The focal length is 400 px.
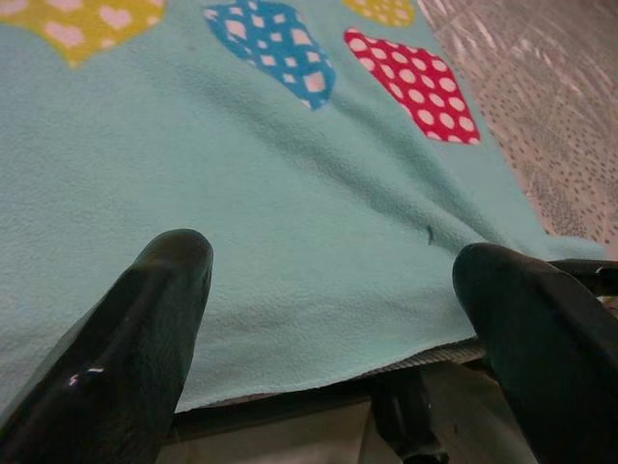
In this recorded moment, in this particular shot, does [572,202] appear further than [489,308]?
Yes

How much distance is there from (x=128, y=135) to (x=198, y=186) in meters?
0.051

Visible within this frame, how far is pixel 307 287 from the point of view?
0.792 feet

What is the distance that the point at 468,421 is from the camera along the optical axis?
1.085 ft

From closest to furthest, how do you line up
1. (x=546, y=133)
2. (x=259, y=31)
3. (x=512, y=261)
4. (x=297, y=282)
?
(x=512, y=261) → (x=297, y=282) → (x=259, y=31) → (x=546, y=133)

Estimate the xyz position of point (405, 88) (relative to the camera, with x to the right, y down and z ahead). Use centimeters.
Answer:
(9.3, -15.2, 41.5)

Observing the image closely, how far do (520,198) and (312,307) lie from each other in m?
0.269

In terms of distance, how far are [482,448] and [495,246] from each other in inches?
11.05

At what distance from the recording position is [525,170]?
442mm

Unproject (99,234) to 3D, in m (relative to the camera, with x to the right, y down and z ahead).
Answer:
(-0.112, 0.001, 0.203)

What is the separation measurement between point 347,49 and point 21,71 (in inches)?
11.05

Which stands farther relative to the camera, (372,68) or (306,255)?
(372,68)

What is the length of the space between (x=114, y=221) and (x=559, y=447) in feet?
0.688

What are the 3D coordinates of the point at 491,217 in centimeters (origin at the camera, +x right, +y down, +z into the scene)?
(14.4, -1.3, 32.7)

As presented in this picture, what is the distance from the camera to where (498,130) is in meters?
0.467

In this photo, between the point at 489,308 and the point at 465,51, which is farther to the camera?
the point at 465,51

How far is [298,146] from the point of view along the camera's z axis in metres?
0.292

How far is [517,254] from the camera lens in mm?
90

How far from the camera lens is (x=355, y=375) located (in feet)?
0.840

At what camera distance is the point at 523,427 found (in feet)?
0.255

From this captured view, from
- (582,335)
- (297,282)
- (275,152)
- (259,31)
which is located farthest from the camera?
(259,31)

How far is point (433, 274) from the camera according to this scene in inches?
11.18

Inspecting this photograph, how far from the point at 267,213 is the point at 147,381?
0.192 metres
